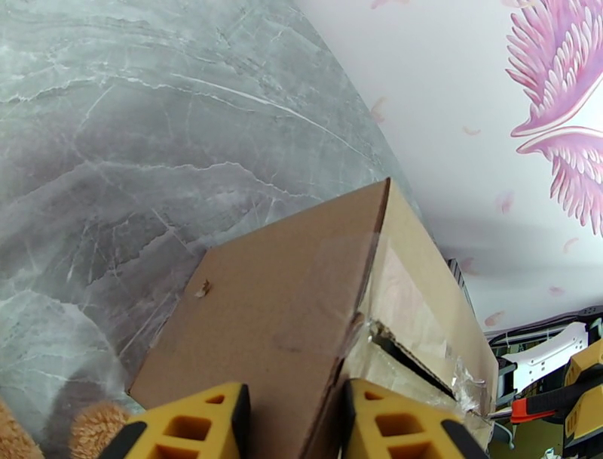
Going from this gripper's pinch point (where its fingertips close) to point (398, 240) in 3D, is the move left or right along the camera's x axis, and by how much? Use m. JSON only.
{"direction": "right", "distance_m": 0.039}

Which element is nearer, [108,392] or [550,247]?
[108,392]

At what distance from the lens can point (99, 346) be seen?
169mm

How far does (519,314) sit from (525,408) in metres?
0.68

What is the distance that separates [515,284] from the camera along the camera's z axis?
24.67 inches

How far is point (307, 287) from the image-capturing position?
0.12 m

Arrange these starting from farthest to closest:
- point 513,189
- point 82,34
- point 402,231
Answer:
point 513,189 → point 82,34 → point 402,231

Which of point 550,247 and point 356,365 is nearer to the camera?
point 356,365

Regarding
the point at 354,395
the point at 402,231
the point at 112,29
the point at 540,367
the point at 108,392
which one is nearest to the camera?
the point at 354,395

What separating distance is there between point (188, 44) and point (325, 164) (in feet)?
0.73

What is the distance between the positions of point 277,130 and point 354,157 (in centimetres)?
14.8

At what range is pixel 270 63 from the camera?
1.200 ft

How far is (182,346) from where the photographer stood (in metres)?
0.16

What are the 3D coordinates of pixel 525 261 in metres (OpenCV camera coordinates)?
(0.537, 0.059, 0.585)

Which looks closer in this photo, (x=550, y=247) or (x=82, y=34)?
(x=82, y=34)

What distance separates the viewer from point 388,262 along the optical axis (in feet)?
0.37

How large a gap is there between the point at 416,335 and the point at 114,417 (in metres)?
0.17

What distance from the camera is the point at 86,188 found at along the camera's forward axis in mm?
186

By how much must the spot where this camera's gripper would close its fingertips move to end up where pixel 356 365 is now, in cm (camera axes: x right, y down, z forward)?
(1.6, -0.9, -0.1)

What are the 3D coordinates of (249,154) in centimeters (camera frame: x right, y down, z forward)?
(-4.5, -8.0, 30.5)

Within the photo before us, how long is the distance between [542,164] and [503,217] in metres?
0.15

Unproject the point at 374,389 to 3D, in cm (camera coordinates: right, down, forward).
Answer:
(2.2, 4.3, 7.9)

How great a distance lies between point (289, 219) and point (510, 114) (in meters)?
0.55

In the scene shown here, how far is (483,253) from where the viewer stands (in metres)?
0.64

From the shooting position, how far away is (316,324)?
0.10 metres

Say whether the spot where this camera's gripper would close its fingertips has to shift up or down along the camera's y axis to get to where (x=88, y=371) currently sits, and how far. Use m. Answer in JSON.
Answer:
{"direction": "down", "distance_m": 0.040}

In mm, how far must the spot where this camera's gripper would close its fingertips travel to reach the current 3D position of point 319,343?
17
